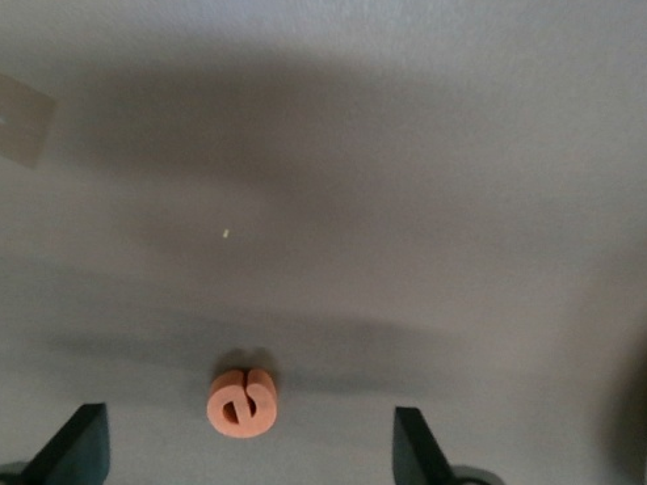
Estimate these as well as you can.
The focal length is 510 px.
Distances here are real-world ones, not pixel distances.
What's the length of the vector from the point at (169, 393) to the point at (215, 117)? Tell me briefly.
Somewhere around 0.103 m.
What depth does the camera see the point at (436, 317) at? Tell me briefly.
Around 0.181 m.
Does the point at (488, 311) or the point at (159, 181) sit farther from the camera? Answer in a sentence.
It would be the point at (488, 311).
Tell me how far into the scene the point at (169, 393) sits, measured from the camera. Tell me briefly.
Approximately 0.185 m.
What's the range from the camera to the point at (265, 54)? Tell me briefly.
About 0.143 m from the camera.
Let me know the depth of the point at (215, 117). Tell me briefly.
0.148 m from the camera.
